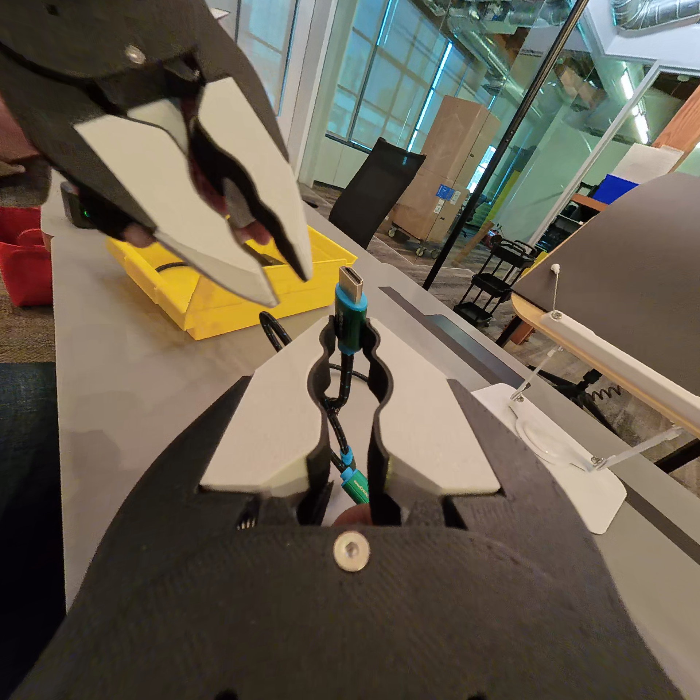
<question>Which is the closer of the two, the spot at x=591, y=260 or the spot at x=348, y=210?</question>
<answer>spot at x=591, y=260</answer>
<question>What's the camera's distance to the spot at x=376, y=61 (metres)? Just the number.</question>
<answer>4.5</answer>
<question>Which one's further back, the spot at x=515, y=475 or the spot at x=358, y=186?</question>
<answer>spot at x=358, y=186</answer>
